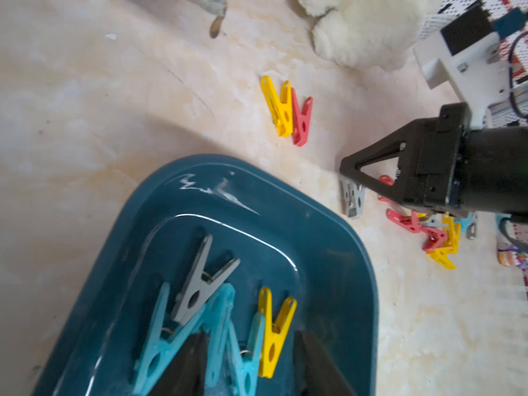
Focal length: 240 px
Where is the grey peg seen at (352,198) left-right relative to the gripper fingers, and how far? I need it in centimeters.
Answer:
About 11.1 cm to the right, I think.
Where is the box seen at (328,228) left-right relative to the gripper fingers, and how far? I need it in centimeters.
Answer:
About 5.3 cm to the right, I think.
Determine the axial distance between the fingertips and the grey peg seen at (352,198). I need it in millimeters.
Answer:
Roughly 170 mm ahead of the tips.
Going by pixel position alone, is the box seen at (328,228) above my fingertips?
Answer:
Yes.
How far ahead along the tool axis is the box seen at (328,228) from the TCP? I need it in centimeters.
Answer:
The box seen at (328,228): 7.5 cm.
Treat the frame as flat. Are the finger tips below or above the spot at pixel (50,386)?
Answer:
The finger tips appear above the spot at pixel (50,386) in the frame.
